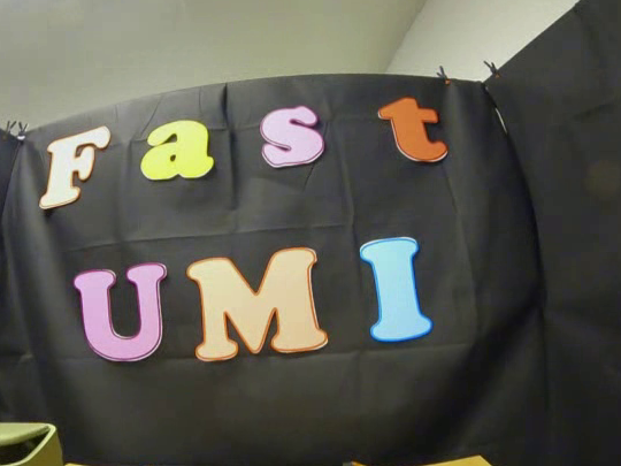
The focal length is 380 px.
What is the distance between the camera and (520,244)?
39.26 inches

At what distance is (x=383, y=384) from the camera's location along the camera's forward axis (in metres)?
0.834

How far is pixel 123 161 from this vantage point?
44.04 inches

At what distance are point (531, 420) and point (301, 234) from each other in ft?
2.831

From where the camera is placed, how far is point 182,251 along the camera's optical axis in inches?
38.50

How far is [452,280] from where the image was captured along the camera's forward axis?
94.8 centimetres

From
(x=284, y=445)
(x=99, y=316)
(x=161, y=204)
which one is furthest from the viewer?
(x=161, y=204)

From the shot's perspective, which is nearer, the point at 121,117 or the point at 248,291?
the point at 248,291

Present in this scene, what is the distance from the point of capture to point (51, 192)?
1.076 m

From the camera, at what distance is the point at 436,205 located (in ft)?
3.448

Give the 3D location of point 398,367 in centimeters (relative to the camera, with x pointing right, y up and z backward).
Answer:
(22.5, -35.4, -85.2)

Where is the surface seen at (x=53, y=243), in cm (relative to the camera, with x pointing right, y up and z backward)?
(-78.1, 1.5, -98.6)

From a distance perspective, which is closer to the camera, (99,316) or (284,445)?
(284,445)

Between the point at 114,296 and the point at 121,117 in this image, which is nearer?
the point at 114,296

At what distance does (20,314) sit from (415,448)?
4.040ft

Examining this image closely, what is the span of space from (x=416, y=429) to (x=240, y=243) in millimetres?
707

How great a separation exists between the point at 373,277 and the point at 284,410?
1.421 feet

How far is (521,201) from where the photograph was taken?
3.479ft

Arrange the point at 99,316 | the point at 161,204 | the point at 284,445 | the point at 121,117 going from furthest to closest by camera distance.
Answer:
the point at 121,117 → the point at 161,204 → the point at 99,316 → the point at 284,445

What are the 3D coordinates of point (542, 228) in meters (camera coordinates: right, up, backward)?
(0.683, 0.071, -0.976)

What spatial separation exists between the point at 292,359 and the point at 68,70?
2238mm

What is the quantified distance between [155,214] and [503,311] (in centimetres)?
100.4

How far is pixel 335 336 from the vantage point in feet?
2.900
